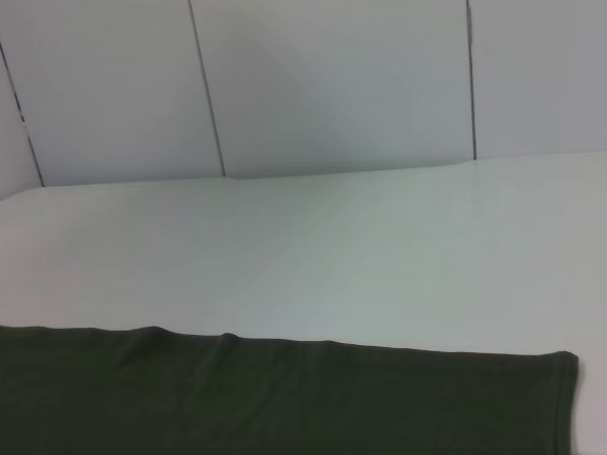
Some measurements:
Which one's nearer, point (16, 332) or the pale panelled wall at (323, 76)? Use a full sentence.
Point (16, 332) and the pale panelled wall at (323, 76) differ in depth, and the closer of them is point (16, 332).
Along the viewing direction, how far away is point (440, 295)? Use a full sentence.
From where the picture was taken, point (440, 295) is about 0.516m away.
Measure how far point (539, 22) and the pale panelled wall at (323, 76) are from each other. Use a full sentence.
The vector from point (539, 22) to the pale panelled wall at (323, 76) has a length of 0.281m.
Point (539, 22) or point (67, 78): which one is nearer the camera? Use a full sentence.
Weighing point (539, 22) against point (67, 78) for camera distance, the nearer is point (539, 22).
